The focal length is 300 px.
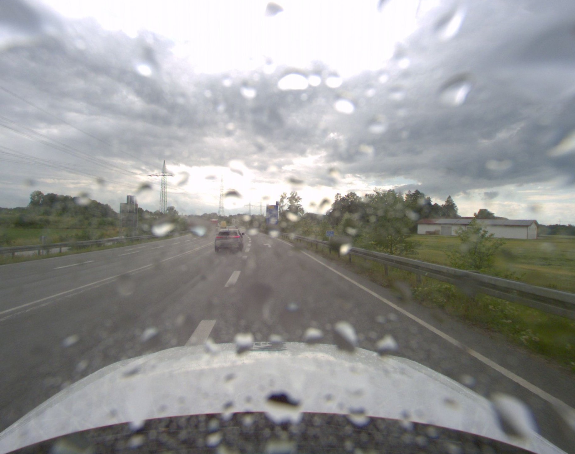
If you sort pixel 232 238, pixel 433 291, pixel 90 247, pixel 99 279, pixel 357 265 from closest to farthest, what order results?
pixel 433 291, pixel 99 279, pixel 357 265, pixel 232 238, pixel 90 247

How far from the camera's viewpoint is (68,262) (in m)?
14.1

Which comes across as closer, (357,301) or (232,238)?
(357,301)

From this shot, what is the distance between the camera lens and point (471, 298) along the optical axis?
19.5 feet

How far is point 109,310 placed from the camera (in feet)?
18.5

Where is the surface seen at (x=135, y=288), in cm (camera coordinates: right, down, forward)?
(-402, 160, 767)

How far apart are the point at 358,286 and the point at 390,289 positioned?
2.79 feet

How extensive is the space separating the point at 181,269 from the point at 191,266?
0.85 m

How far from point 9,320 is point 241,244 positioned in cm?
1373

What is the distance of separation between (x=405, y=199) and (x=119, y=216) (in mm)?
30603

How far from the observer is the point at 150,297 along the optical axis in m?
6.64

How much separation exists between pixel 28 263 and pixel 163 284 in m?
10.7

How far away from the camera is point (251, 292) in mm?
7227

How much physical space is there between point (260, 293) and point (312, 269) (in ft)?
14.4

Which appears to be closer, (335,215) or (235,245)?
(235,245)

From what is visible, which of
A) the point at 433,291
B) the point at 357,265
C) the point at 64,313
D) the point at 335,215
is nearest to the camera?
the point at 64,313

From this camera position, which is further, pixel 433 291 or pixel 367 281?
pixel 367 281

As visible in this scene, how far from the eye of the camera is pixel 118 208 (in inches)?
1320

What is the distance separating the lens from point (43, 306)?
5.88 metres

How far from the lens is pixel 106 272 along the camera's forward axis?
1066 centimetres

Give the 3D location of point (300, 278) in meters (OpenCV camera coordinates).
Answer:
(0.37, 1.52, 9.13)

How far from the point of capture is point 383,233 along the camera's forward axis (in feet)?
86.0

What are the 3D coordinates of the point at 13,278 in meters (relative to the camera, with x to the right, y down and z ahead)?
(-9.38, 1.74, 9.52)
